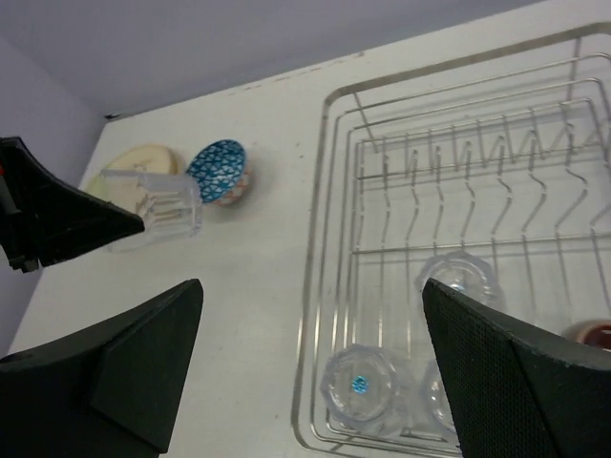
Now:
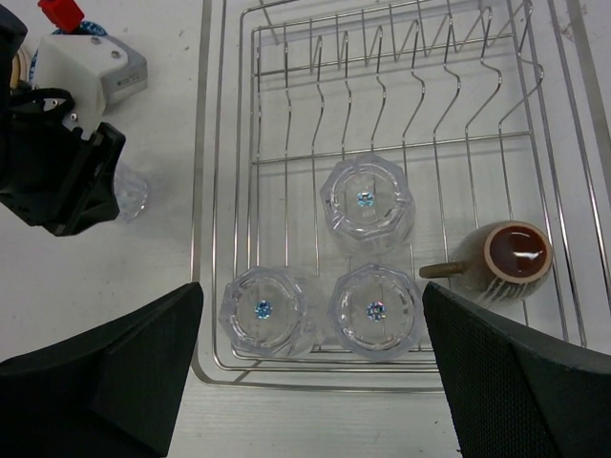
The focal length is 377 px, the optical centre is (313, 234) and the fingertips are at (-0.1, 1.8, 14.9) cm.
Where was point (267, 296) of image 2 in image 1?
[363, 372]
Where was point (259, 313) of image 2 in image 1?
[355, 387]
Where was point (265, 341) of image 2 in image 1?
[360, 414]
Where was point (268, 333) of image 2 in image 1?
[363, 407]
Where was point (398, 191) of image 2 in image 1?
[487, 285]
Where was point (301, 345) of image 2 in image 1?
[392, 425]
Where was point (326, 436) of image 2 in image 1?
out of view
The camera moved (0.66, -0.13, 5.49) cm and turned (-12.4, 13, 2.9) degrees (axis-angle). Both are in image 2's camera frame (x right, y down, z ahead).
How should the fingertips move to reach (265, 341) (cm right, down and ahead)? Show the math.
Same point in image 1: (360, 414)
Lens distortion: small
Corrected for the turn = (360, 414) rotated by (12.4, -13, -2.9) degrees = (280, 321)
Parallax in y = 321 - 341 = -20 px
Pixels from centre = 321 - 234 = 87 px
Depth = (focal length * move down - pixels from centre * move ahead) / parallax = (377 * (-0.13) - 87 * 5.49) / (-20) = (-49.01 - 477.63) / (-20) = -526.64 / (-20) = 26.3 cm
Right of the camera = (x - centre x) * depth / focal length = (265 - 313) * 26.3 / 377 = -3.3 cm
Down from the camera = (y - centre y) * depth / focal length = (341 - 234) * 26.3 / 377 = 7.5 cm
From the fingertips = (right, down, depth) - fingertips = (-3.3, 7.5, 26.3) - (-0.1, 1.8, 14.9) = (-3.2, 5.7, 11.4) cm
Between the fingers? no
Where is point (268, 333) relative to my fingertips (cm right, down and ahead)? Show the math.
Same point in image 1: (363, 407)
Lens distortion: small
Corrected for the turn = (363, 407) rotated by (12.4, -13, -2.9) degrees = (282, 315)
Parallax in y = 315 - 333 = -18 px
Pixels from centre = 315 - 234 = 81 px
Depth = (focal length * move down - pixels from centre * move ahead) / parallax = (377 * (-0.13) - 81 * 5.49) / (-18) = (-49.01 - 444.69) / (-18) = -493.7 / (-18) = 27.4 cm
Right of the camera = (x - centre x) * depth / focal length = (268 - 313) * 27.4 / 377 = -3.3 cm
Down from the camera = (y - centre y) * depth / focal length = (333 - 234) * 27.4 / 377 = 7.2 cm
From the fingertips = (right, down, depth) - fingertips = (-3.3, 7.2, 27.4) - (-0.1, 1.8, 14.9) = (-3.2, 5.4, 12.5) cm
Between the fingers? no
